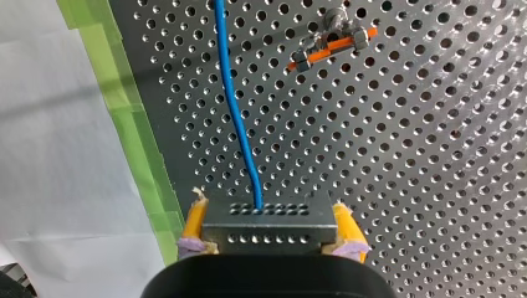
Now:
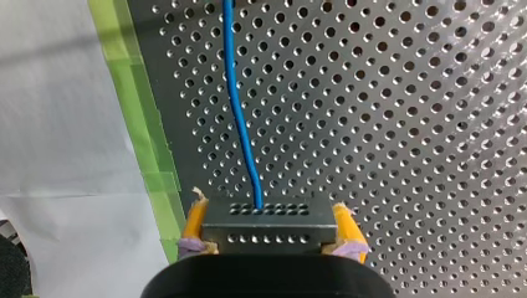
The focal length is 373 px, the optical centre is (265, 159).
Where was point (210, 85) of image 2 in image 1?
[210, 127]
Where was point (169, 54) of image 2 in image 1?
[169, 100]
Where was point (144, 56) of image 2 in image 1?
[145, 103]
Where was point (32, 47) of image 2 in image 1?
[36, 99]
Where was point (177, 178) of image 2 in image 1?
[182, 216]
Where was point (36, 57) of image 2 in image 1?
[40, 108]
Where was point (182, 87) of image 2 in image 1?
[182, 130]
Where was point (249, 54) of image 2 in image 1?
[245, 96]
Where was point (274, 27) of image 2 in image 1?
[268, 72]
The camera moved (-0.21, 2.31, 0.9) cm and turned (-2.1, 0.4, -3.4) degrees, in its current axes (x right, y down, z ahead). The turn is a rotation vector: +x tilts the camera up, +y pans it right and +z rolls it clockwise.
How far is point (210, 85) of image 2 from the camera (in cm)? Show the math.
Same point in image 1: (210, 127)
Lens distortion: small
Without the rotation = (210, 127) rotated by (2.1, -0.4, 3.4) degrees = (210, 110)
Shift in y = 110 - 85 = 25 px
Pixels from centre = 110 - 159 = -49 px
Depth = (focal length * move down - pixels from centre * move ahead) / shift = (373 * 2.31 - (-49) * 0.9) / 25 = (861.63 - (-44.1)) / 25 = 905.73 / 25 = 36.2 cm
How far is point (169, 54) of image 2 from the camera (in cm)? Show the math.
Same point in image 1: (169, 100)
Lens distortion: small
Without the rotation = (169, 100) rotated by (2.1, -0.4, 3.4) degrees = (170, 80)
Shift in y = 80 - 54 = 26 px
Pixels from centre = 80 - 159 = -79 px
Depth = (focal length * move down - pixels from centre * move ahead) / shift = (373 * 2.31 - (-79) * 0.9) / 26 = (861.63 - (-71.1)) / 26 = 932.73 / 26 = 35.9 cm
